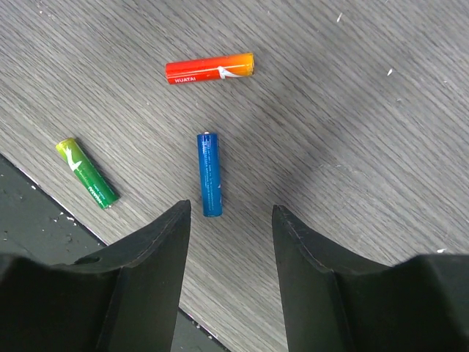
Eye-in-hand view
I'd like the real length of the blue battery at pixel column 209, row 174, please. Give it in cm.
Looks like 4.3 cm.
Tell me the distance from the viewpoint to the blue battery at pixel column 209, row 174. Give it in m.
Approximately 0.144 m.
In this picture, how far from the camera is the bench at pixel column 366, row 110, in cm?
About 13.7 cm from the camera.
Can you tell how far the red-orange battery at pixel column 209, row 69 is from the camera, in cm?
About 13.4 cm from the camera.
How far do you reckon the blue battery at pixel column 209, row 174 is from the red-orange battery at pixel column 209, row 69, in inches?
Just about 2.0 in.
